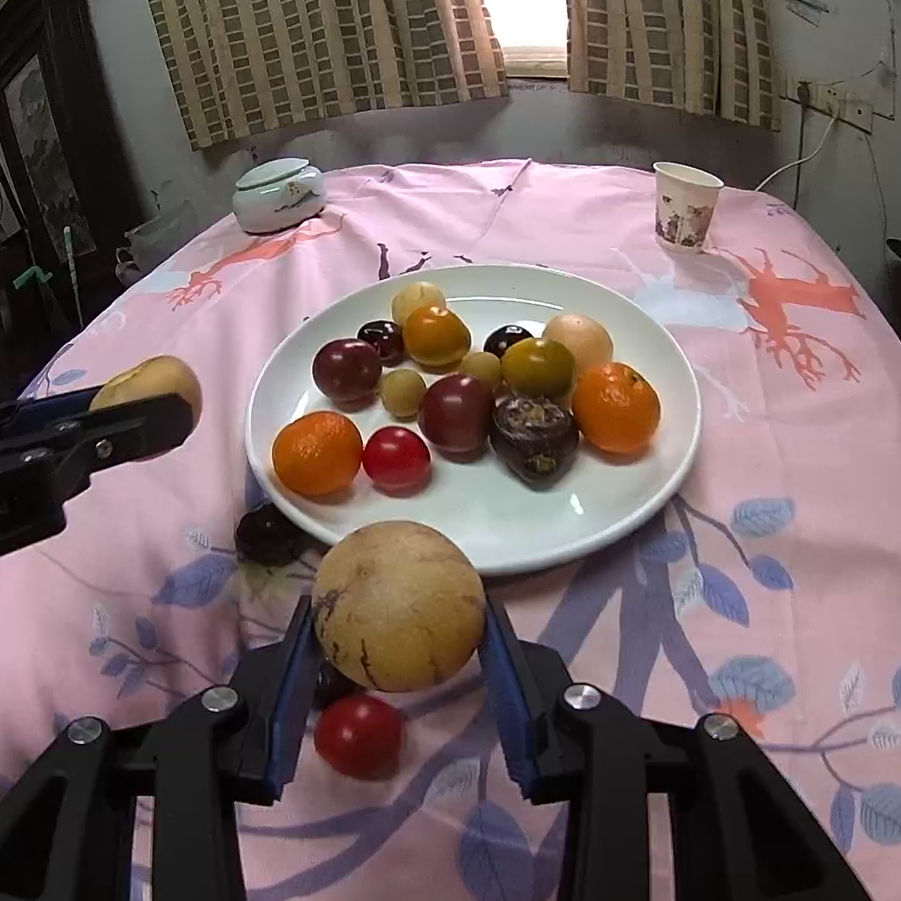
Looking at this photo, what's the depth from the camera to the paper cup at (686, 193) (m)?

The distance from the camera to the paper cup at (686, 193) is 0.320m.

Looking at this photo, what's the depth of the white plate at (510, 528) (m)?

The distance from the camera to the white plate at (510, 528) is 0.217m.

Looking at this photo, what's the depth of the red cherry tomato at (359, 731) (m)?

The distance from the camera to the red cherry tomato at (359, 731) is 0.154m.

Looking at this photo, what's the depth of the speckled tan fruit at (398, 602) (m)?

The distance from the camera to the speckled tan fruit at (398, 602) is 0.099m.

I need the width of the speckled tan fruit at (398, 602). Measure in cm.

The width of the speckled tan fruit at (398, 602) is 4.0cm.

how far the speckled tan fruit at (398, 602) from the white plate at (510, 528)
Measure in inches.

A straight line from the speckled tan fruit at (398, 602) to the white plate at (510, 528) would be 5.0in long.

